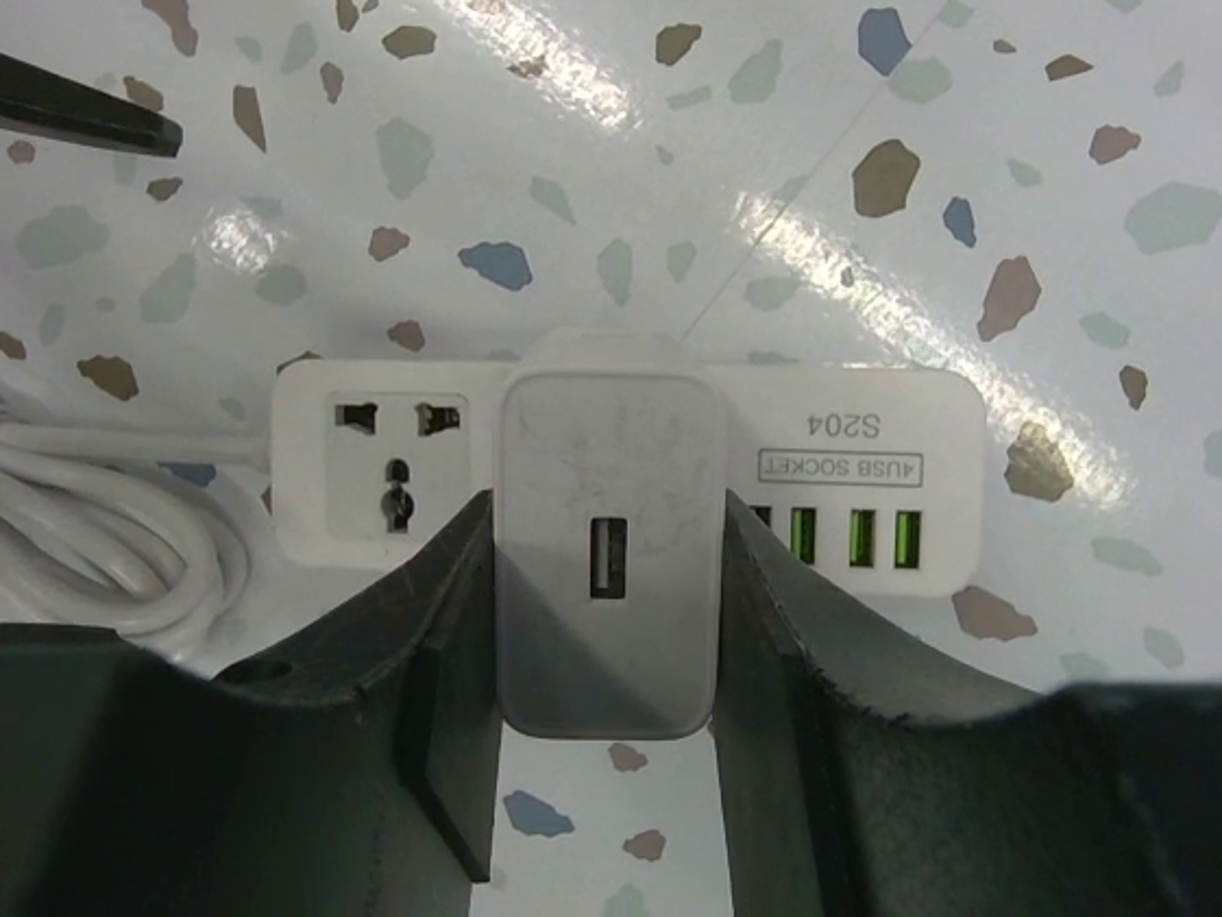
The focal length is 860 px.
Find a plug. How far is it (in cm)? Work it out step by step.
Position in the image: (611, 523)
Endpoints: (495, 535), (722, 535)
Span in pixels = 722 − 495 = 227 px
True span ≈ 3.1 cm
Depth = focal length × true span / span in pixels = 860 × 3.1 / 227 = 11.7 cm
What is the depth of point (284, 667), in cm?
7.4
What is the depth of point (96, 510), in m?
0.217
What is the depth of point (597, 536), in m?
0.118
